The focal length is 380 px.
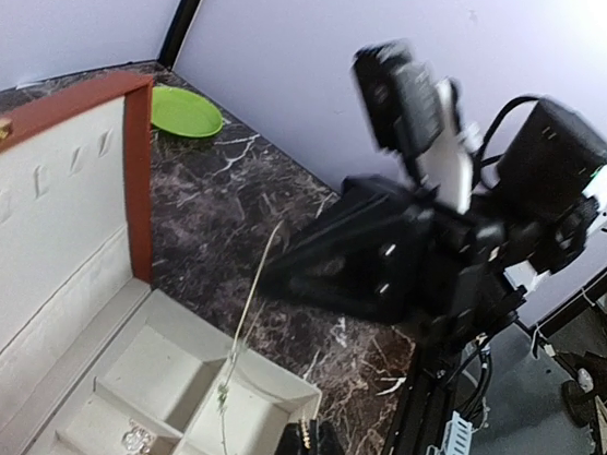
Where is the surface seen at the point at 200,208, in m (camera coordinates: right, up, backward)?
(-0.132, 0.024, -0.469)

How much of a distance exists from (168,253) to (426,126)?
1.042 ft

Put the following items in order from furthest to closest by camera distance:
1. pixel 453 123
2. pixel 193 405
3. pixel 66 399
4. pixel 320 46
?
pixel 320 46, pixel 193 405, pixel 66 399, pixel 453 123

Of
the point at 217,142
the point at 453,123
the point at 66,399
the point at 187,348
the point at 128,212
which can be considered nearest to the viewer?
the point at 453,123

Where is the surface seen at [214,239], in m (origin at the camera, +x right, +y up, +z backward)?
(-0.107, -0.014, -0.444)

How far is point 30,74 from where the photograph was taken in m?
0.470

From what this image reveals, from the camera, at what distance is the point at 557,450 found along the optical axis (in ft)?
1.529

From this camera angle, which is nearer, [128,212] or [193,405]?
[128,212]

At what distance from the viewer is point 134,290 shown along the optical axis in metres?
0.276

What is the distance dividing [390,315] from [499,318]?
0.322m

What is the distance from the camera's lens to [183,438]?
23.3 cm

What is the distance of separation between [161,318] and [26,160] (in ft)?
0.649

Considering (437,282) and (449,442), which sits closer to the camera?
(437,282)

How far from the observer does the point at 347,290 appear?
0.587 ft

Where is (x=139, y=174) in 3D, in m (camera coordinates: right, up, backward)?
(-0.108, 0.036, -0.229)

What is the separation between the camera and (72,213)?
0.189 m

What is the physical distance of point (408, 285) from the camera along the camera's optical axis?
18.5 cm

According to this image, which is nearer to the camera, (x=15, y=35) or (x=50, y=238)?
(x=50, y=238)

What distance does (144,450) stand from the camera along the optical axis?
9.28 inches

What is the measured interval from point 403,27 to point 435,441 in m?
0.627

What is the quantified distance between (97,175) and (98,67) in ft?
1.846

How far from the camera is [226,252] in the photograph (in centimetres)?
43.9

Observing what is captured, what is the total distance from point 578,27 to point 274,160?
576mm
